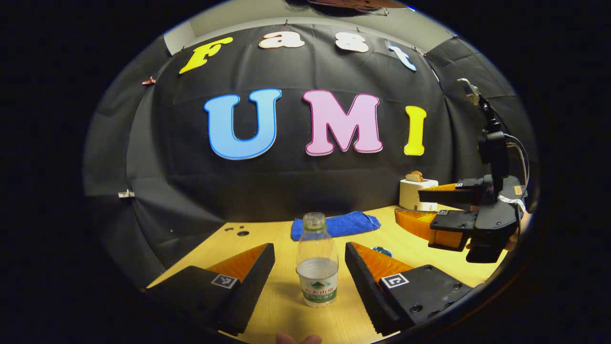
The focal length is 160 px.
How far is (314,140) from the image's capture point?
0.586m

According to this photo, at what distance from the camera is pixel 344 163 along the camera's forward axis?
633 mm

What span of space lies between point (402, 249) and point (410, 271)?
40.6 cm

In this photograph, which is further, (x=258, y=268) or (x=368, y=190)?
(x=368, y=190)

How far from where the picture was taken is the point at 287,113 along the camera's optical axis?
1.815ft

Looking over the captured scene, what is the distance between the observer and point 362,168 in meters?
0.653

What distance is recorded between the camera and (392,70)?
0.568m

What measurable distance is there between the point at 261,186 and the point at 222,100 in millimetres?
446

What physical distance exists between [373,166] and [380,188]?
0.131 meters

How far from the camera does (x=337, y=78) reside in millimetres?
551

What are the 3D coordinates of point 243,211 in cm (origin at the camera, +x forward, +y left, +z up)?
(62.6, 29.2, -18.3)

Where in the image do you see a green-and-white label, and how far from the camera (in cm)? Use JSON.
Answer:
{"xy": [317, 260], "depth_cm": 17.6}

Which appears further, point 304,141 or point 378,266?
point 304,141

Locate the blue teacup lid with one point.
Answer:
(383, 251)

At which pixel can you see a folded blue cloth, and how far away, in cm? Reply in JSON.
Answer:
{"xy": [336, 224], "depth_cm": 57.6}

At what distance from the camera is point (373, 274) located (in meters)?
0.080

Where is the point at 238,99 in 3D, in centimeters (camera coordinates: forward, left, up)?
(50.6, 28.5, 34.4)

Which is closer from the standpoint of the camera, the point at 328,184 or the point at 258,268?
the point at 258,268

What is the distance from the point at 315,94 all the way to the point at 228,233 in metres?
0.747

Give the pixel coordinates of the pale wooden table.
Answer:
(286, 310)

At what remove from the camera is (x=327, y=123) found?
58.0 centimetres
